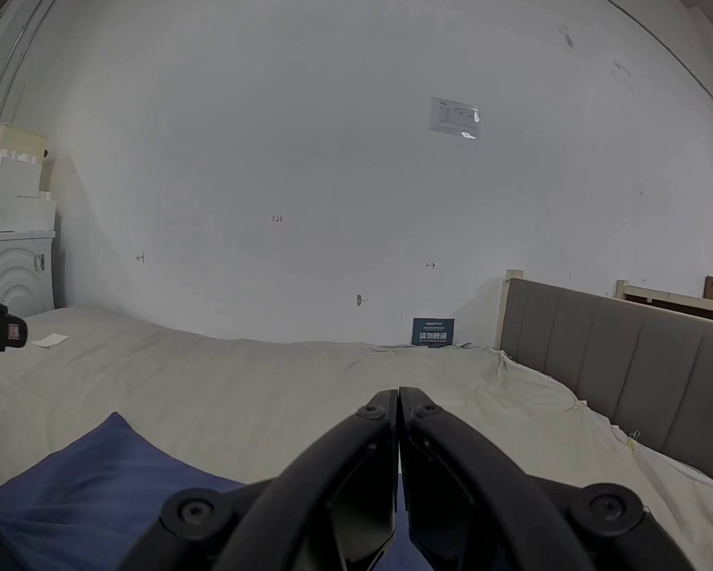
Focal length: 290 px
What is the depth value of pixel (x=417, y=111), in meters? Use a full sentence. The distance between the lens and pixel (x=417, y=111) is 1.015 meters.
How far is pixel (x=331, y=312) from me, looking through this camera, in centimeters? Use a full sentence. Pixel (x=331, y=312) sits 111.5 centimeters from the camera.
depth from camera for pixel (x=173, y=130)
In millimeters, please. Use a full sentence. Pixel (x=173, y=130) sits 991 millimeters from the camera.
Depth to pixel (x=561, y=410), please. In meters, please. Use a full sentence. From where the picture was taken, pixel (x=561, y=410) is about 0.541 meters away.
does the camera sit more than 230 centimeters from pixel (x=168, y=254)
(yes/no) No.
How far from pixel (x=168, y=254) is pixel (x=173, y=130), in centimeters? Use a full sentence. The distance of pixel (x=173, y=130) from pixel (x=168, y=254) is about 53.0 centimeters.
